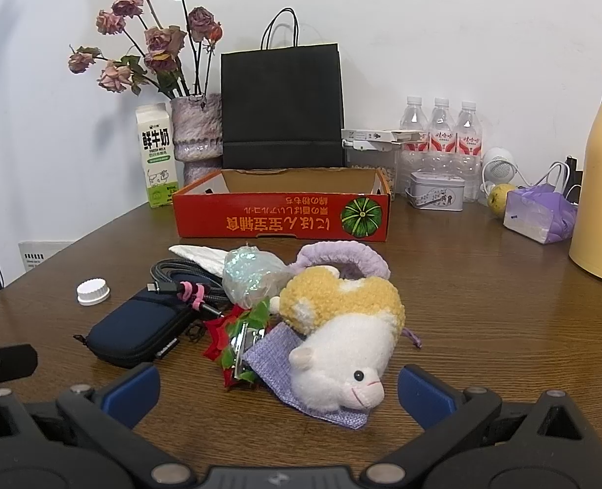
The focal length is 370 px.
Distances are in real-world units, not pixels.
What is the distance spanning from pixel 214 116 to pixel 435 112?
1.584 ft

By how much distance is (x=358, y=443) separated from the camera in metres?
0.199

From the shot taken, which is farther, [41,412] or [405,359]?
[405,359]

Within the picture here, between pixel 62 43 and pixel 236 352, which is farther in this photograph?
pixel 62 43

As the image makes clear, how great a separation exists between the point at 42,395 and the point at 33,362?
11.5 cm

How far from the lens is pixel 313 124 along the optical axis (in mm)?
702

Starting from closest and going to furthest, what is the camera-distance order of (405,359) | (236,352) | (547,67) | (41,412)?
(41,412) < (236,352) < (405,359) < (547,67)

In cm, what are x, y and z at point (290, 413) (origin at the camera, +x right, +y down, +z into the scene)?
(-0.6, 11.3, 22.6)

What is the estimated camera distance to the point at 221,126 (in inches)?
29.35

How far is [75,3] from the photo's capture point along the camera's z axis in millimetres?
768

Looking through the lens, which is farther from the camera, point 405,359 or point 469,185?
point 469,185

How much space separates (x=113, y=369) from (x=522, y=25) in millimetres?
986

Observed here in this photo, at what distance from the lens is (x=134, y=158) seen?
921 mm

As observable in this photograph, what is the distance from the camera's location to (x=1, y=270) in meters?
1.213

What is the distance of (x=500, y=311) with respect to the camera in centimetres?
33.8

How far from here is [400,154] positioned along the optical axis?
723mm

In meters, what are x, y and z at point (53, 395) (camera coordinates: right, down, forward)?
(-0.202, 0.119, 0.228)

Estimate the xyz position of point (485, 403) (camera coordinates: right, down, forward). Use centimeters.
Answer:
(4.7, 3.8, 7.7)

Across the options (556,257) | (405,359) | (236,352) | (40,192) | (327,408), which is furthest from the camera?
(40,192)

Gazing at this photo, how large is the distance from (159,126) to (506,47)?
80.2 cm

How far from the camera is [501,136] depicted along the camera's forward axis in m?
0.730

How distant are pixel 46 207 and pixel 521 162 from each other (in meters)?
1.426

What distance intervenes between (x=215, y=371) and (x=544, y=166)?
853 millimetres
